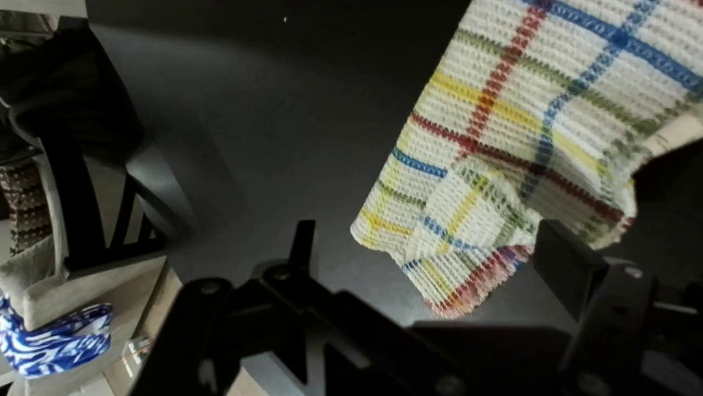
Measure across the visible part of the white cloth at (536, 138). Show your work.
Actual size ≈ 12.8 cm
Edges: (429, 80), (634, 191)
Size in pixels = √((634 - 429)² + (191 - 80)²) = 233 px
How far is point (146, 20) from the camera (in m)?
0.531
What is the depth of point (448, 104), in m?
0.250
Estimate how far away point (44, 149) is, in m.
0.580
